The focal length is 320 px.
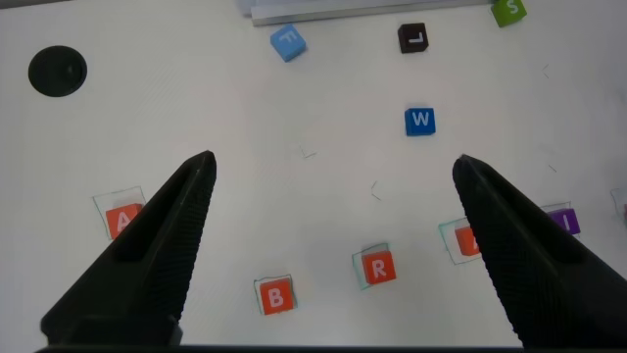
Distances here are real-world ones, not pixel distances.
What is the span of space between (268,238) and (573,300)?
0.295 meters

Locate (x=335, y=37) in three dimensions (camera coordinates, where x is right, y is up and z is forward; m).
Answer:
(0.033, 0.165, 0.379)

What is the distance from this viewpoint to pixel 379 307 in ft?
1.124

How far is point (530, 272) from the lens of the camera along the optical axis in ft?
0.249

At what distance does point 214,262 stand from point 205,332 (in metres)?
0.071

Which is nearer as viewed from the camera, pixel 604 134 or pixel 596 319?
pixel 596 319

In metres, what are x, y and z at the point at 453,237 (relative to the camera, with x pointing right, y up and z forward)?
(0.167, -0.071, 0.361)

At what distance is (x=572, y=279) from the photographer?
6.8cm

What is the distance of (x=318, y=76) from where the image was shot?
370mm

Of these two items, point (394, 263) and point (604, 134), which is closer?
point (394, 263)

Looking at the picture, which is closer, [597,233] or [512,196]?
[512,196]

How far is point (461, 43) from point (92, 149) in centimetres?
45.0

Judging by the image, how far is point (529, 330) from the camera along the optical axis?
0.251ft

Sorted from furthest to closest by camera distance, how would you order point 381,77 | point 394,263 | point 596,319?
point 381,77, point 394,263, point 596,319

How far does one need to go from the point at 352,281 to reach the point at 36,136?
1.207 feet

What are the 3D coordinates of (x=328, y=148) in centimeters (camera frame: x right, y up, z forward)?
(2.4, 3.1, 36.0)

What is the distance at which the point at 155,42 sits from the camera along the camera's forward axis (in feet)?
1.163

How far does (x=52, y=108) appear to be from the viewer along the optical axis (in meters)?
0.334

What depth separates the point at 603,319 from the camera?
6.1 centimetres

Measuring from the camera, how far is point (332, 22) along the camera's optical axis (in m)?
0.380

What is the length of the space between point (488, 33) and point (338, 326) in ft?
1.317

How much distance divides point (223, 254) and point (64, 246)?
0.160 m

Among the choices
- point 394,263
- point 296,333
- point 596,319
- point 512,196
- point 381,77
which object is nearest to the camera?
point 596,319
